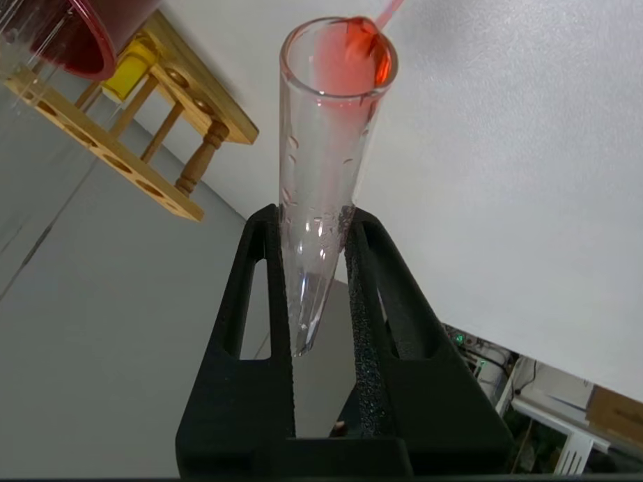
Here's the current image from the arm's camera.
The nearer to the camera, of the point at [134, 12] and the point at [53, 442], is the point at [134, 12].
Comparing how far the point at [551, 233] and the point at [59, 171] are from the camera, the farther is the point at [59, 171].
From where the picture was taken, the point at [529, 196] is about 10.1 inches away.
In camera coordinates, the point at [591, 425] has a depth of 87.0 inches.
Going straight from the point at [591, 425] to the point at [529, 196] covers 95.4 inches.
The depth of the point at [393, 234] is 16.2 inches.
